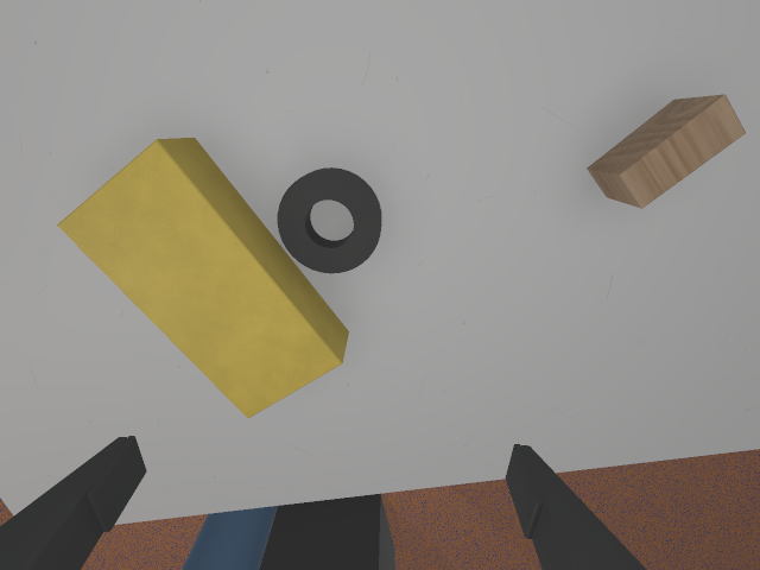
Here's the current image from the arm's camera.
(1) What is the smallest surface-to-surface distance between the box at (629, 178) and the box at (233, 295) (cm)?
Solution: 20.2
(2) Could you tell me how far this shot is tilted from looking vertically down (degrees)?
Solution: 22
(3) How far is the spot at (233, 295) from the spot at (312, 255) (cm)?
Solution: 5.7
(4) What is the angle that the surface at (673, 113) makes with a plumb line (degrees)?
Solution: 0
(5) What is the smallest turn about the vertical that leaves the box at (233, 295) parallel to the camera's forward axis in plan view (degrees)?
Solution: 37
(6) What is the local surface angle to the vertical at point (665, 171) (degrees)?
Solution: 90
